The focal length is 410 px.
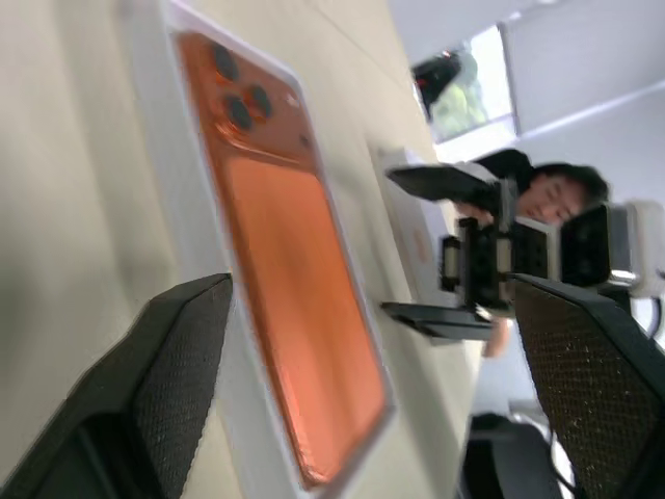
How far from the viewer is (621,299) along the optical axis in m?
0.202

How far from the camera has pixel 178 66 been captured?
0.135 m

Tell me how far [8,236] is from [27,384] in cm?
3.4

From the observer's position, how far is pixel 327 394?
5.98 inches

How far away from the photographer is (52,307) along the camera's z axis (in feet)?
0.319

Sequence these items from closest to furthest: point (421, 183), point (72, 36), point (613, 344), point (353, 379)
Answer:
point (613, 344) → point (72, 36) → point (353, 379) → point (421, 183)

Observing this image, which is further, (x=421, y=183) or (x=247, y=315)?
(x=421, y=183)

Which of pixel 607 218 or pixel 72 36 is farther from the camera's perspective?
pixel 607 218

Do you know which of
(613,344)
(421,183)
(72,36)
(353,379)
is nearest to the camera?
(613,344)

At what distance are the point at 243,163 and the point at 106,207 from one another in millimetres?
50

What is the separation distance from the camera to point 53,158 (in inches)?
4.29

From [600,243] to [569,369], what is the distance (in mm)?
158

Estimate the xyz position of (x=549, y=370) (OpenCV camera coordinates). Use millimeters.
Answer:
(45, 25, 83)

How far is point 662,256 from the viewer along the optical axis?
0.637 ft

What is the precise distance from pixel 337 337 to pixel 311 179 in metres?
0.077

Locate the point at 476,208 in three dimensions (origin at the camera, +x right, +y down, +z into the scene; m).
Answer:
(0.091, -0.028, 0.258)

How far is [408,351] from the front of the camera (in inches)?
12.00

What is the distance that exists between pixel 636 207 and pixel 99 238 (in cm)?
23.1

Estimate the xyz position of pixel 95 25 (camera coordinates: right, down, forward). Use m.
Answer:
(-0.079, -0.076, 0.134)

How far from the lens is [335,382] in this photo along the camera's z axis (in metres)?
0.160

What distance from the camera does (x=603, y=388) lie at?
6.6 cm

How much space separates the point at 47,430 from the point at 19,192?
0.070m
